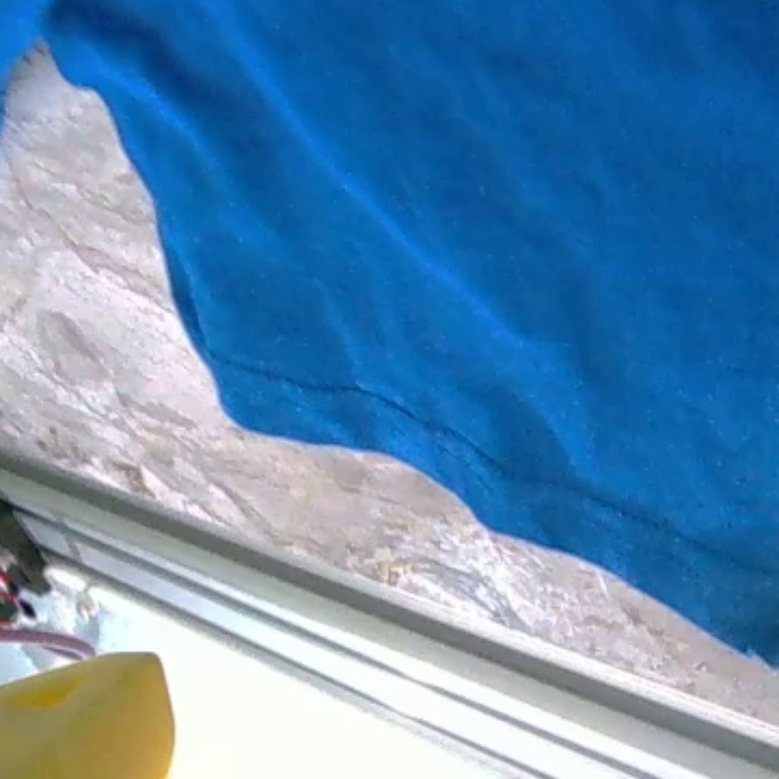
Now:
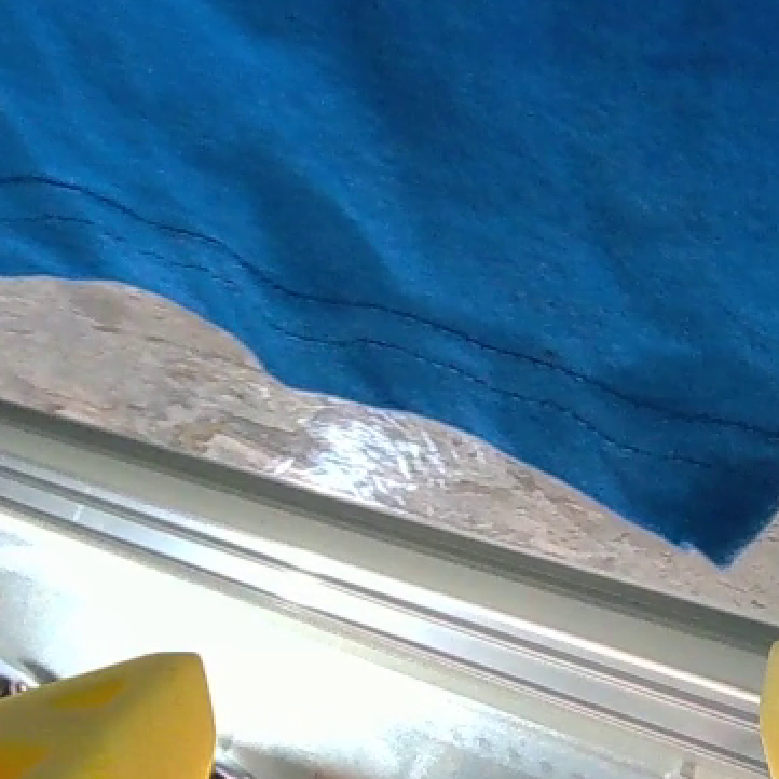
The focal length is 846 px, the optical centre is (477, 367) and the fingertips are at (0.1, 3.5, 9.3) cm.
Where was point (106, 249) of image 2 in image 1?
[384, 434]
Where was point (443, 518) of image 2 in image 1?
[570, 647]
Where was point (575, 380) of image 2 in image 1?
[681, 539]
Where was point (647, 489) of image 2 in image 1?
[725, 614]
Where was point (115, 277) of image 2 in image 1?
[385, 452]
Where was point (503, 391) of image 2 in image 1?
[634, 543]
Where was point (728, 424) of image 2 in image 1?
[777, 574]
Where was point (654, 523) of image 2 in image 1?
[729, 638]
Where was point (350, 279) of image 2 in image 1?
[545, 466]
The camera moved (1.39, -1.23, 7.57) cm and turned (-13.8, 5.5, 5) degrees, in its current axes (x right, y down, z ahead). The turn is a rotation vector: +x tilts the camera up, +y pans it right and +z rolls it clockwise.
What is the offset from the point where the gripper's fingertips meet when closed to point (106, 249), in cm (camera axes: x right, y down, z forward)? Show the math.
Match in image 1: (384, 434)
Lens distortion: small
Corrected for the turn = (384, 434) rotated by (13.8, -5.5, -5) degrees = (297, 240)
Disparity in x = 297 - 106 = 191 px
Pixels from centre = 297 - 477 = -180 px
Depth = (focal length * move right - pixels from centre * move ahead) / disparity = (846 * 1.39 - (-180) * 7.57) / 191 = (1175.94 - (-1362.6)) / 191 = 2538.54 / 191 = 13.3 cm
Right of the camera = (x - centre x) * depth / focal length = (106 - 477) * 13.3 / 846 = -5.8 cm
Down from the camera = (y - centre y) * depth / focal length = (249 - 367) * 13.3 / 846 = -1.9 cm
Offset = (right, down, depth) - fingertips = (-5.8, -1.9, 13.3) - (0.1, 3.5, 9.3) = (-5.9, -5.4, 4.0) cm
Between the fingers? no
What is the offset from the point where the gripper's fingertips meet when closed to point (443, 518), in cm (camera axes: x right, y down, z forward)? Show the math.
Match in image 1: (570, 647)
Lens distortion: small
Corrected for the turn = (570, 647) rotated by (13.8, -5.5, -5) degrees = (500, 428)
Disparity in y = 428 - 518 = -90 px
Pixels from centre = 428 - 367 = 61 px
Depth = (focal length * move down - pixels from centre * move ahead) / disparity = (846 * (-1.23) - 61 * 7.57) / (-90) = (-1040.58 - 461.77) / (-90) = -1502.35 / (-90) = 16.7 cm
Right of the camera = (x - centre x) * depth / focal length = (443 - 477) * 16.7 / 846 = -0.7 cm
Down from the camera = (y - centre y) * depth / focal length = (518 - 367) * 16.7 / 846 = 3.0 cm
Offset = (right, down, depth) - fingertips = (-0.7, 3.0, 16.7) - (0.1, 3.5, 9.3) = (-0.8, -0.5, 7.4) cm
Between the fingers? no
